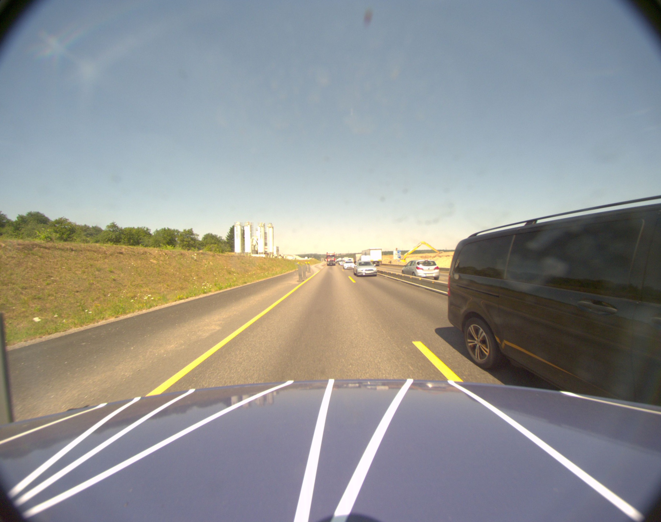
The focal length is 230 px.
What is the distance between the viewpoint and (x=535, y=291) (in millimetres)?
2807

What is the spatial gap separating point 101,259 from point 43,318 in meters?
6.64

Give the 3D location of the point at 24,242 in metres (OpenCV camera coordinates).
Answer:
(-15.26, -1.03, 11.53)

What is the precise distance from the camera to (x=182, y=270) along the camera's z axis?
18309 millimetres

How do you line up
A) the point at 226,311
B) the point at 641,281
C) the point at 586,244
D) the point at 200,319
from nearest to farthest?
the point at 586,244 → the point at 641,281 → the point at 200,319 → the point at 226,311

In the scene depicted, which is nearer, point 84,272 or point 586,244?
point 586,244

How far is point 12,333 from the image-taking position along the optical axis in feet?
21.7

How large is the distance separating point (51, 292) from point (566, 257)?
15.0 meters

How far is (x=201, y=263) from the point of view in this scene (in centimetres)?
2209

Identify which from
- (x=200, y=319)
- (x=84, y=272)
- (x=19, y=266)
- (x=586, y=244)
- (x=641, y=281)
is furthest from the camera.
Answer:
(x=84, y=272)

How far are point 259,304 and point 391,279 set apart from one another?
9.96m

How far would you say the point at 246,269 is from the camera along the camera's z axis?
30267 millimetres

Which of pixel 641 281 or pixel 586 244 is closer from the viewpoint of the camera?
pixel 586 244

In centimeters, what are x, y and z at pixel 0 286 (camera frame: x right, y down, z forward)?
(-1170, 81, 819)

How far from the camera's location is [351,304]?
28.7ft

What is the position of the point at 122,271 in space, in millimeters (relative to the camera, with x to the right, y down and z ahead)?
(-12008, 439, 13334)

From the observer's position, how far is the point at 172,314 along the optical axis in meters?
8.12

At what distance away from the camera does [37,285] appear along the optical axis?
9144mm

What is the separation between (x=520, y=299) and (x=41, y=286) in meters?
15.2

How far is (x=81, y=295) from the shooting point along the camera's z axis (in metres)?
9.91

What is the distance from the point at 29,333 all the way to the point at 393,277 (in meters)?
17.4

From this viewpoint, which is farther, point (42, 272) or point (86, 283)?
point (86, 283)

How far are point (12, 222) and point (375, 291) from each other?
412ft
